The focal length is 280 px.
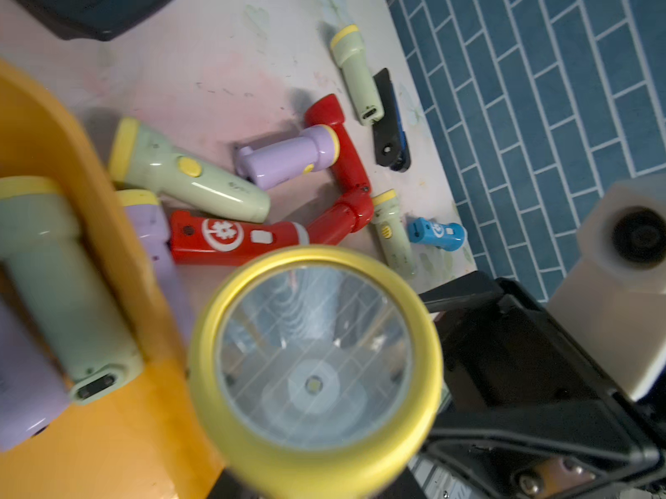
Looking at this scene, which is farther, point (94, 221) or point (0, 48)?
point (0, 48)

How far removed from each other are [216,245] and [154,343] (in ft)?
0.271

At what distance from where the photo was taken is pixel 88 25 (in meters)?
0.188

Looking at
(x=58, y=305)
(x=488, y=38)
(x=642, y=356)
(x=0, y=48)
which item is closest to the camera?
(x=642, y=356)

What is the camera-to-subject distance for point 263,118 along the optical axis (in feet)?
1.060

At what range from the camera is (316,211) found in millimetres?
344

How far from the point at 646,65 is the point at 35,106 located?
0.725m

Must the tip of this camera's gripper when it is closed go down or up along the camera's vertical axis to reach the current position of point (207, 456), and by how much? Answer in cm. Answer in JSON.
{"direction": "down", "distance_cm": 6.5}

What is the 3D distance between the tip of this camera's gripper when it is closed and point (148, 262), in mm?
121

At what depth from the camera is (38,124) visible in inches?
5.44

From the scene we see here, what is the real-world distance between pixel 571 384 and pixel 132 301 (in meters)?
0.227

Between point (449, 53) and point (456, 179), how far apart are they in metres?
0.243

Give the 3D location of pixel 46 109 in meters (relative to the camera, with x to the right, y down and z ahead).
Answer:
(-0.141, -0.064, 0.132)

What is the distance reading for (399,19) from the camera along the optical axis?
0.679 m

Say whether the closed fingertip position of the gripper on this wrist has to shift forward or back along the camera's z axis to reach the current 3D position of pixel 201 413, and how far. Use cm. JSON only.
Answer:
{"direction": "back", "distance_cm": 2.3}

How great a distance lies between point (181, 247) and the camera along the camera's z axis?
0.663 feet

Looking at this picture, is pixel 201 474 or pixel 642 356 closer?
pixel 642 356

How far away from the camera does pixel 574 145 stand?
1.771 feet

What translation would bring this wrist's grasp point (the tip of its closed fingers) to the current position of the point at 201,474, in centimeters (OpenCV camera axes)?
(-7.2, 6.9, 6.2)

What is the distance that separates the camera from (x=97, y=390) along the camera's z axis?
5.59 inches

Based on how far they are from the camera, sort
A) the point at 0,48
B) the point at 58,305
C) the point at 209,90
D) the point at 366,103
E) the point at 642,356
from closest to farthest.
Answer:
the point at 642,356 → the point at 58,305 → the point at 0,48 → the point at 209,90 → the point at 366,103

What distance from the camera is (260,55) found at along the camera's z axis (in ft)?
1.126

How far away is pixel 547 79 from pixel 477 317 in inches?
22.74

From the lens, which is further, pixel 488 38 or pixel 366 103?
pixel 488 38

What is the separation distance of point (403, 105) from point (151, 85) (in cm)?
47.1

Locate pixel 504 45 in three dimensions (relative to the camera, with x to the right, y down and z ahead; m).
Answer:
(0.317, -0.355, 0.571)

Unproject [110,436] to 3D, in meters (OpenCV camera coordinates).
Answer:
(-0.145, 0.113, 0.165)
